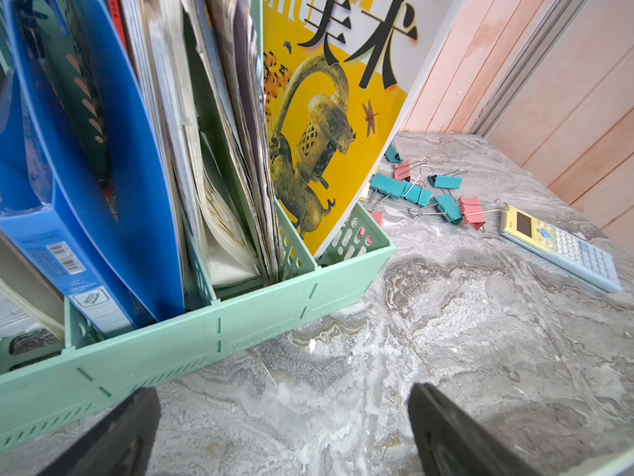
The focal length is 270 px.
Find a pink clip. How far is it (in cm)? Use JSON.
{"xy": [468, 204], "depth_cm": 40.5}
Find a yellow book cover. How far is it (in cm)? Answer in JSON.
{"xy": [350, 56], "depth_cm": 20.8}
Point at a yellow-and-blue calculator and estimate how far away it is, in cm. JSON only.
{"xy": [553, 243], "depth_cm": 40.5}
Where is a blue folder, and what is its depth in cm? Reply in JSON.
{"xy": [27, 207], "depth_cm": 10.3}
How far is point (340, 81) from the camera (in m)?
0.221
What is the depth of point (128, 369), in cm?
17.2
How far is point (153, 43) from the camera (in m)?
0.106
